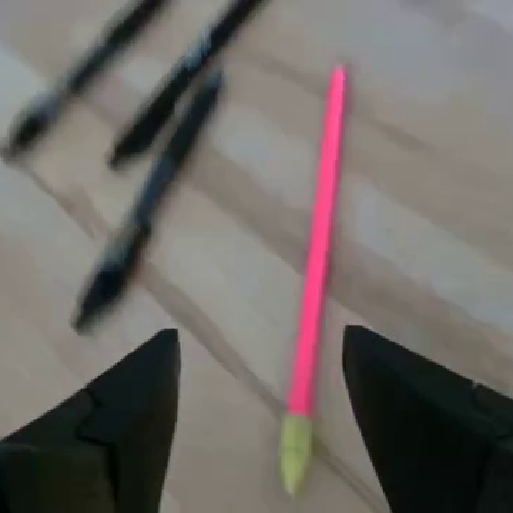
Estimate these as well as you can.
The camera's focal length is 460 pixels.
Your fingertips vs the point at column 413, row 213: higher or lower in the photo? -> Lower
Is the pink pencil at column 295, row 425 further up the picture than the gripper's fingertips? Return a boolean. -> False
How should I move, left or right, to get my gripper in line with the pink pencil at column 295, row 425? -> Right
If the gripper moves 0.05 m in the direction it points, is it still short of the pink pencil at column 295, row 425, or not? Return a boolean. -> False
